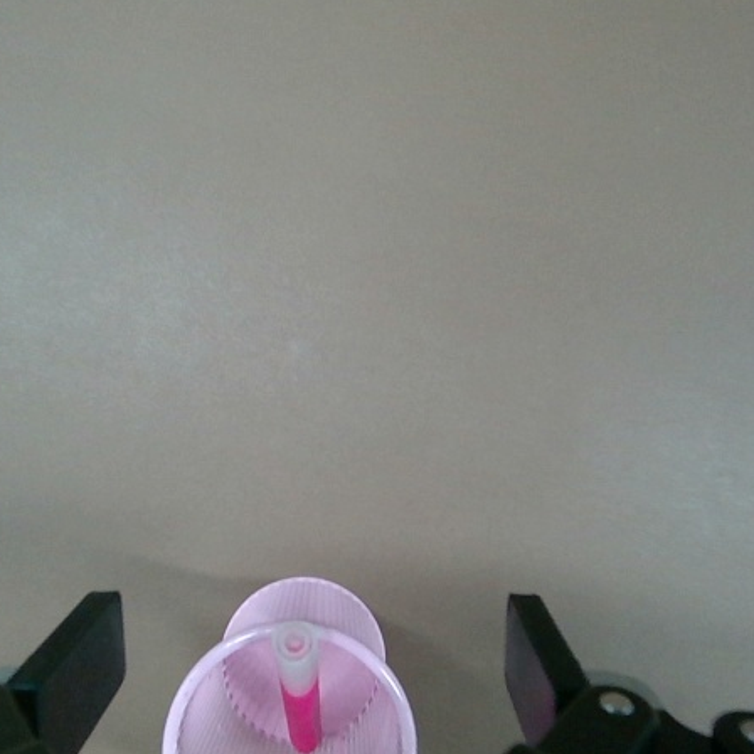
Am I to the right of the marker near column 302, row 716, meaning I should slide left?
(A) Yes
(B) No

A

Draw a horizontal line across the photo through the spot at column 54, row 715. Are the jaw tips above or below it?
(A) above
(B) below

A

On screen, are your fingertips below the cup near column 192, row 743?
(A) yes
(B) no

B

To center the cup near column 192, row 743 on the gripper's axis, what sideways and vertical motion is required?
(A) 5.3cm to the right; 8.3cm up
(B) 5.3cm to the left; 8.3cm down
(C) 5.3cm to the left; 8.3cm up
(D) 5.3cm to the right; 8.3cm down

B

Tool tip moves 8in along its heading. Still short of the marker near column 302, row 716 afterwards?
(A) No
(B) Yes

A

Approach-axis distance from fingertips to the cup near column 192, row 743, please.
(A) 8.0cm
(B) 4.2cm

A

